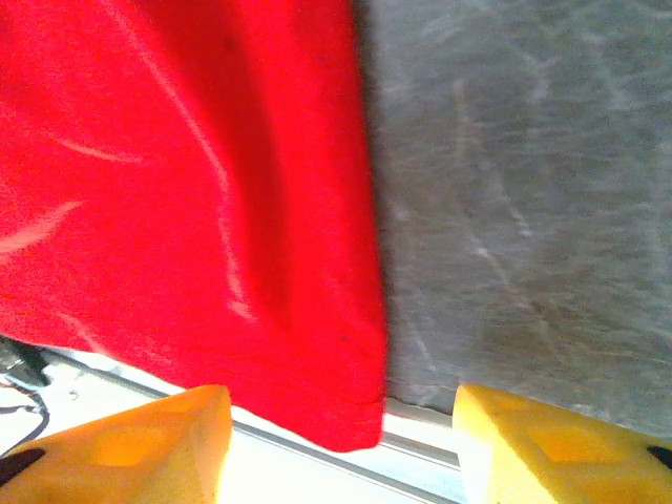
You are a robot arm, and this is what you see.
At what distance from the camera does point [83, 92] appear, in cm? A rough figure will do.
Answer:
Point [83, 92] sits about 11 centimeters away.
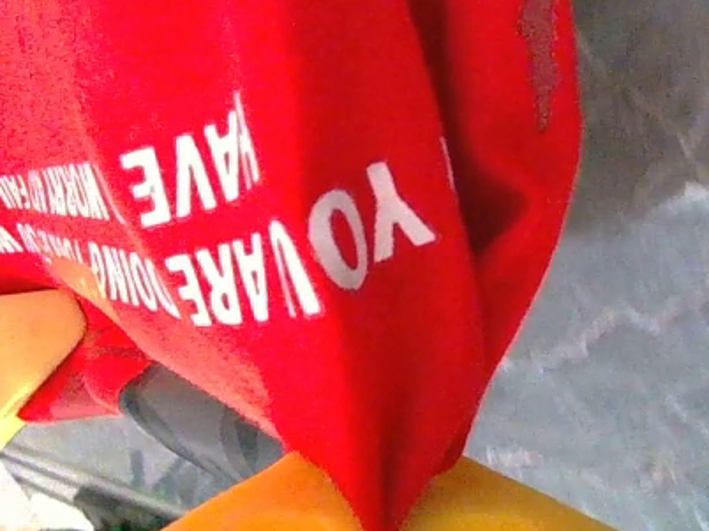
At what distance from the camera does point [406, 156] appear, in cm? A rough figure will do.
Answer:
Point [406, 156] sits about 7 centimeters away.
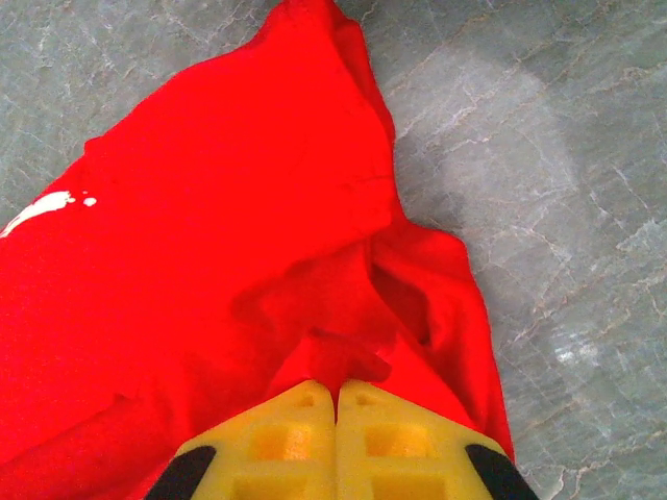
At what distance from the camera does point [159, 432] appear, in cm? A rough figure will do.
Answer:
Point [159, 432] sits about 25 centimeters away.
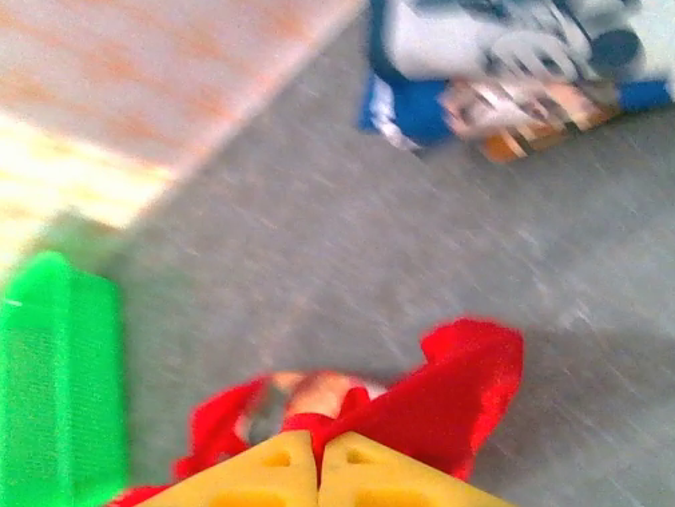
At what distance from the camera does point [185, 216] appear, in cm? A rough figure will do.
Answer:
Point [185, 216] sits about 69 centimeters away.
